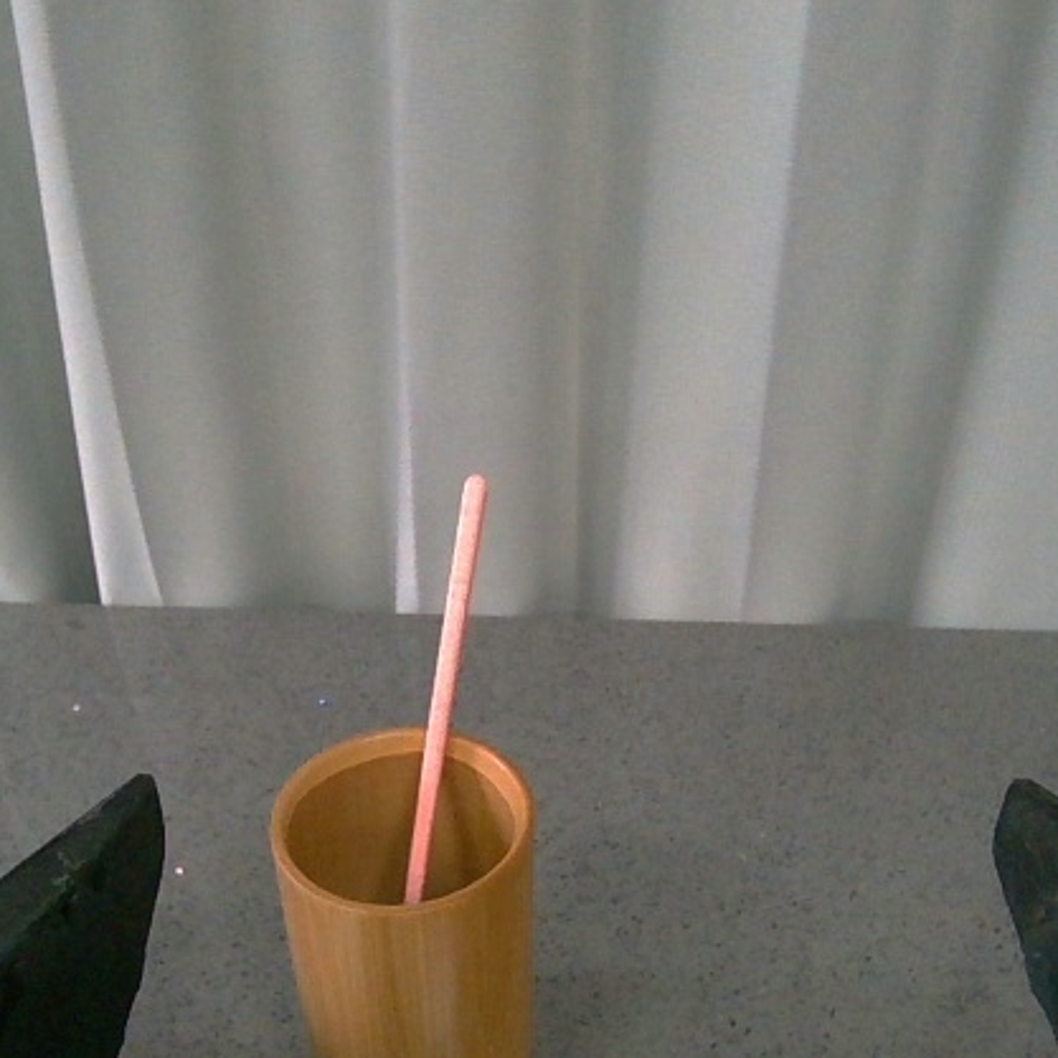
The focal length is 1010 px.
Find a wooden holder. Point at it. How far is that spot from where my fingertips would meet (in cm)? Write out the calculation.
Where the fingertips would meet: at (556, 805), depth ≈ 10.0 cm
Wooden holder: at (417, 990), depth ≈ 29.9 cm
Ahead = object depth - fingertip depth = 29.9 - 10.0 = 19.9 cm
Right of the fingertips ≈ -2.6 cm
Down from the fingertips ≈ 10.0 cm
Straight-line distance = sqrt(ahead^2 + right^2 + down^2) = sqrt(19.9^2 + (-2.6)^2 + 10.0^2) = 22.4 cm
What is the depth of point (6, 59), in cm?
53.3
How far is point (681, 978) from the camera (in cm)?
41.5
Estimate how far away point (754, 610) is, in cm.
65.6
